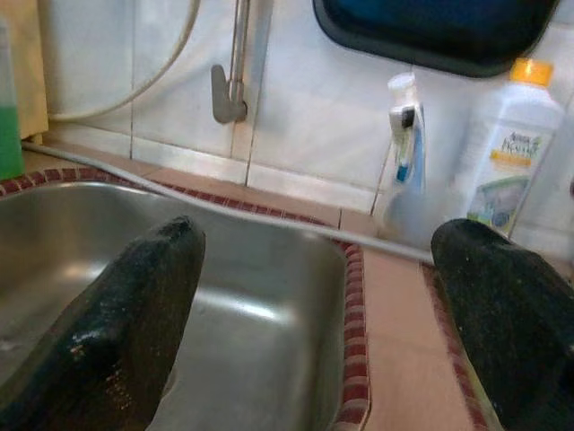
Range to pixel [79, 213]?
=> 47.4 cm.
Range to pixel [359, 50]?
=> 45.3 cm.
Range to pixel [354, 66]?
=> 46.7 cm.
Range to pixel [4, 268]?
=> 41.4 cm.
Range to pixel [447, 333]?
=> 29.5 cm.
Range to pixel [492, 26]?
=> 39.3 cm.
